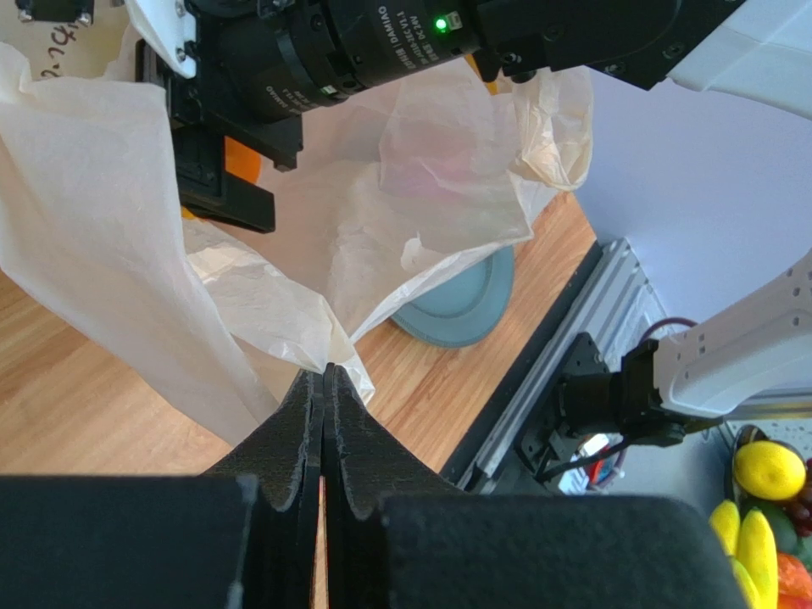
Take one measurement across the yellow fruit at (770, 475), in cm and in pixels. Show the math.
Physical size: about 7.9 cm
Edge pixels: (770, 441), (770, 500)
Apparent size = 500 - 441 = 59 px
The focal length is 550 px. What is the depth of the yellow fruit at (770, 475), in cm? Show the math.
Depth = focal length * physical size / apparent size = 550 * 7.9 / 59 = 73.6 cm
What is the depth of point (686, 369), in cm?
43.6
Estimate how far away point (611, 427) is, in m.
0.541
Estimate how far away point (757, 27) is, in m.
0.173
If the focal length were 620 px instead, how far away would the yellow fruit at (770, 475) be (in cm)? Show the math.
Depth = focal length * physical size / apparent size = 620 * 7.9 / 59 = 83.0 cm
